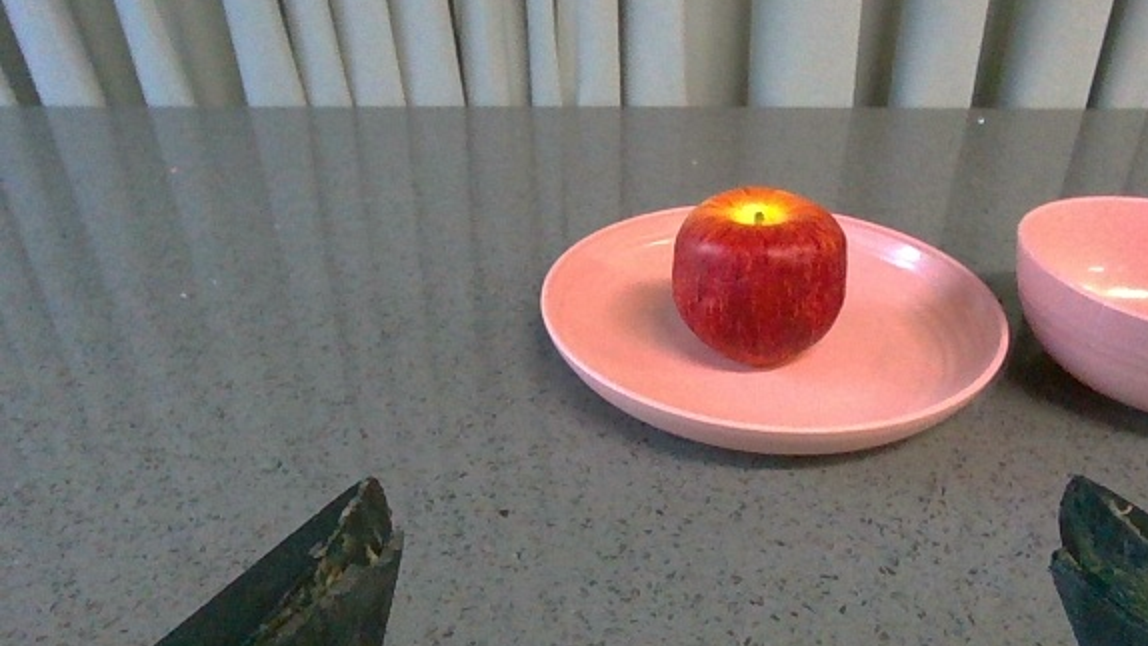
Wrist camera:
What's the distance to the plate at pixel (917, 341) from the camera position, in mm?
351 millimetres
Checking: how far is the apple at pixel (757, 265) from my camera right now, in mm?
298 millimetres
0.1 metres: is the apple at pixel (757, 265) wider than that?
no
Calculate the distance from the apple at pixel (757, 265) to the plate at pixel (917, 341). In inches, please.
3.9 inches
